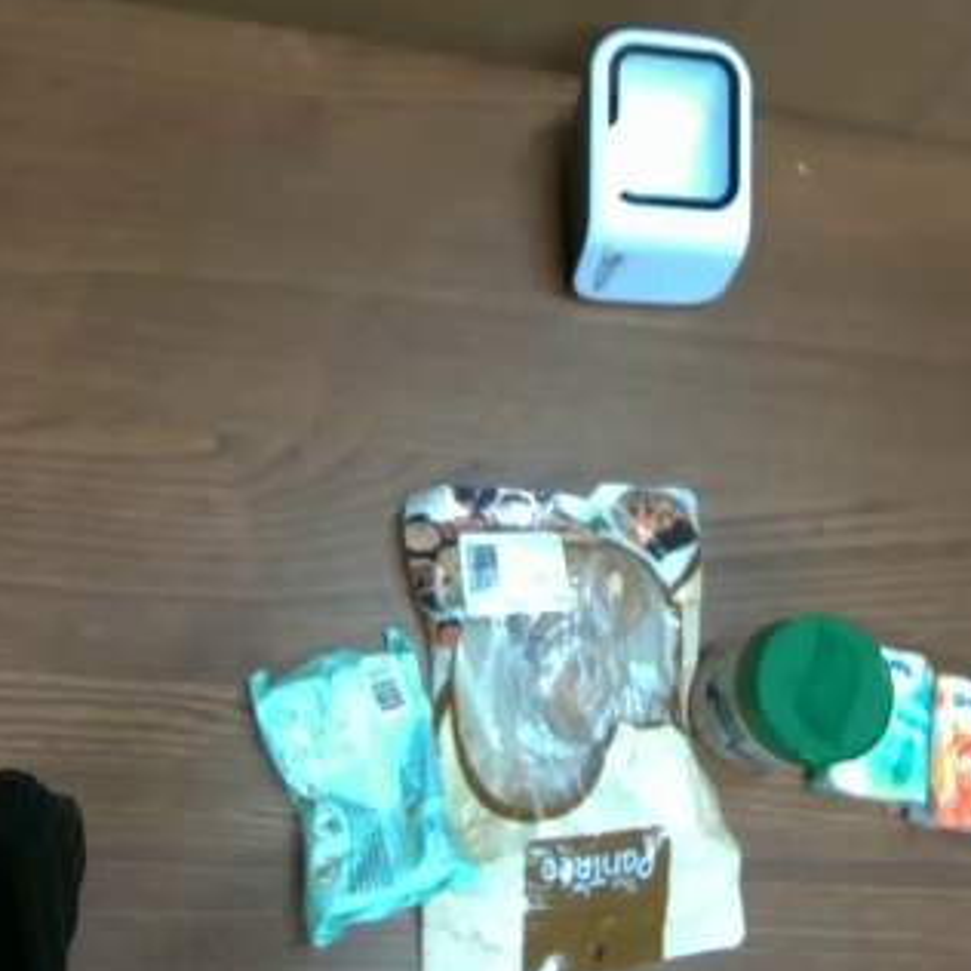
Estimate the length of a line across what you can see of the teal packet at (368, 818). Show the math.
Real size ≈ 11.5 cm
Endpoints: (329, 655), (392, 915)
Size in pixels = √((392 − 329)² + (915 − 655)²) = 268 px
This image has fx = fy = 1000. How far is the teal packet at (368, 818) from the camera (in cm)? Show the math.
Distance from the camera = focal length × real size ÷ size in pixels = 1000 × 11.5 ÷ 268 = 42.9 cm
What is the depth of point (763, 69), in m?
0.60
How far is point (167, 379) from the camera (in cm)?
49.9
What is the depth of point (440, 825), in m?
0.43
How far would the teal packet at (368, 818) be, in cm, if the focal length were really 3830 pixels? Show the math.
Distance from the camera = focal length × real size ÷ size in pixels = 3830 × 11.5 ÷ 268 = 164.3 cm
